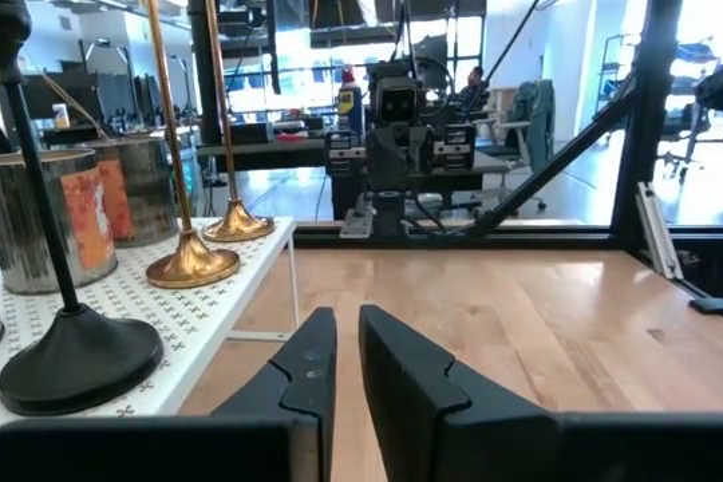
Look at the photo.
To aim the arm at the black stemmed holder at [94, 356], jog it 10cm left and 5cm down.
In the pointing direction, the distance still to close between the jaws and the black stemmed holder at [94, 356] is 6cm.
The side offset from the fingertips to the gold stemmed holder at [196, 267] works out to 8cm left.
